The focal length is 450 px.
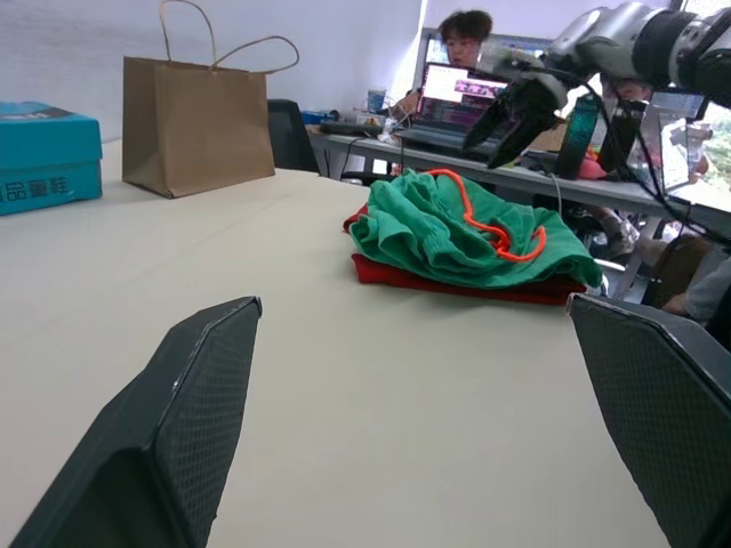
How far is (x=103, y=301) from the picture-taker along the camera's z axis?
1.171 ft

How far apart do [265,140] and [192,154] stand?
0.152 metres

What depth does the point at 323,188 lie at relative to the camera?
0.768 m

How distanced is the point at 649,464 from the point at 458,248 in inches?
14.94

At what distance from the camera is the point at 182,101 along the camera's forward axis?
56.9cm

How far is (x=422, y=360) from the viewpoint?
0.335 m

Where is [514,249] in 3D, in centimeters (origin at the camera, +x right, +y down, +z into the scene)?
(15.6, -2.5, 46.8)

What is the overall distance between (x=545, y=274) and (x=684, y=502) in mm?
378

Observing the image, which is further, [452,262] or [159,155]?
[159,155]

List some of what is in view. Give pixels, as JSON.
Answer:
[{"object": "person", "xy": [463, 33]}]

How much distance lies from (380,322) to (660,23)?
0.378 meters

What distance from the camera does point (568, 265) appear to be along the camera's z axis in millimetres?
427

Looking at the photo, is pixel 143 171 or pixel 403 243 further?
pixel 143 171

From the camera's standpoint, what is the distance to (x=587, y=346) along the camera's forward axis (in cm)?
9.4

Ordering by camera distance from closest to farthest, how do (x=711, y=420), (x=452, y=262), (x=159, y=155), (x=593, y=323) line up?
(x=711, y=420)
(x=593, y=323)
(x=452, y=262)
(x=159, y=155)

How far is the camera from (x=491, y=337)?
14.81 inches

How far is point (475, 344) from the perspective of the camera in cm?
36.4

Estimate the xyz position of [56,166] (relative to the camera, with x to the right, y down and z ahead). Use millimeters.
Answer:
(-355, -124, 514)
